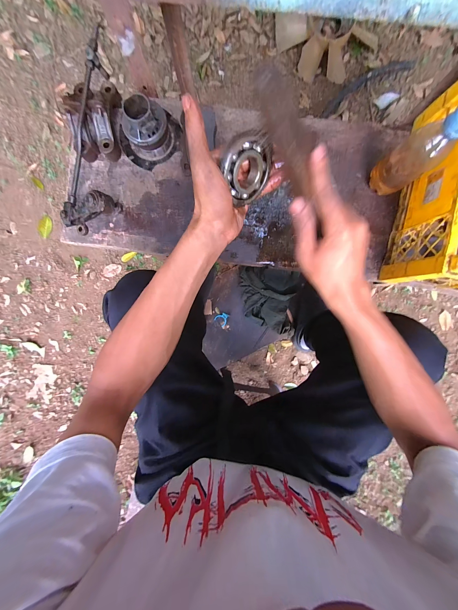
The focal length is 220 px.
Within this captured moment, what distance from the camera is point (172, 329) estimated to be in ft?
0.95

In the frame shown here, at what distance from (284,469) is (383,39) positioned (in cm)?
134.6

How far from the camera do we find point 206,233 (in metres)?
0.25

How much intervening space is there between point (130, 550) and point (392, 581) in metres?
0.22

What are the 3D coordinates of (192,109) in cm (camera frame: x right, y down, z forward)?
(-3.3, -17.7, 20.3)

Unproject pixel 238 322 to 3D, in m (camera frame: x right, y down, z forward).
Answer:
(0.036, 0.067, 0.840)

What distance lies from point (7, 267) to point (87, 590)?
3.335ft

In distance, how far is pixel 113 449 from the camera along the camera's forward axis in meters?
0.23

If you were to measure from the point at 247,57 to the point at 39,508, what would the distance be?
1230mm

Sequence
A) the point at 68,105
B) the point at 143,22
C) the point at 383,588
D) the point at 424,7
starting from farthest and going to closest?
the point at 143,22 → the point at 68,105 → the point at 424,7 → the point at 383,588

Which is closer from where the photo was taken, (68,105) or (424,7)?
(424,7)

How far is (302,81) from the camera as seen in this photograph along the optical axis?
0.80 meters

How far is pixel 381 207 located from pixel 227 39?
883 mm

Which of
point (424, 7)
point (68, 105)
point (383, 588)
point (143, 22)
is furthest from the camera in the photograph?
point (143, 22)

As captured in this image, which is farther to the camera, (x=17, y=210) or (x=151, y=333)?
(x=17, y=210)

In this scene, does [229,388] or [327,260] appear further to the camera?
[229,388]

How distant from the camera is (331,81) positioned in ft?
2.58

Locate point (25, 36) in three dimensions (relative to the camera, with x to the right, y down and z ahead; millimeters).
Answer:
(-676, -893, 744)

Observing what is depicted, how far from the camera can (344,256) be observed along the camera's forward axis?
25.4 centimetres

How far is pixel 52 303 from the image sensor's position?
0.82 meters

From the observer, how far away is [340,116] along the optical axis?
81.5cm

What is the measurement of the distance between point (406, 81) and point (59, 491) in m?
1.36

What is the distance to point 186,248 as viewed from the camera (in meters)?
0.26
